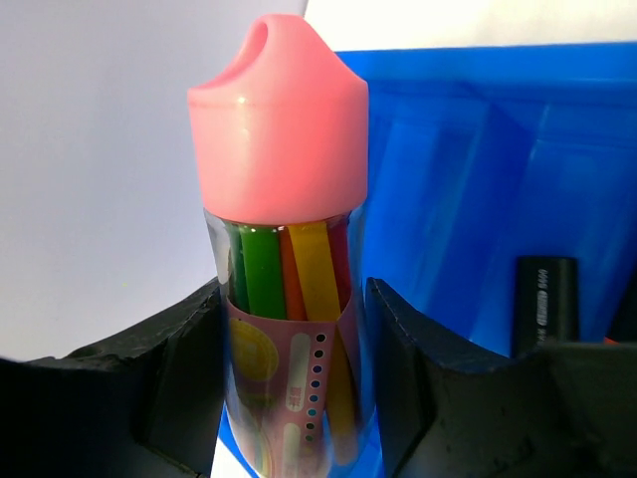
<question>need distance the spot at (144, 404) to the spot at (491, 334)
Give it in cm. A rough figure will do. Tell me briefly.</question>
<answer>The distance is about 17 cm.</answer>
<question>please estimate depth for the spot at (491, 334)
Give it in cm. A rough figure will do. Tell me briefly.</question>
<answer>Close to 19 cm.</answer>
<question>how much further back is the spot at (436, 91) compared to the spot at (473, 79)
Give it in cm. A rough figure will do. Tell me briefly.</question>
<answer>Around 2 cm, I think.</answer>
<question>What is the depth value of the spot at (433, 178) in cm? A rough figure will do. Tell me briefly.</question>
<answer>Maybe 21 cm.</answer>
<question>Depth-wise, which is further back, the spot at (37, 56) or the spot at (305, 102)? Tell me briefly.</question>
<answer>The spot at (37, 56) is the more distant one.</answer>
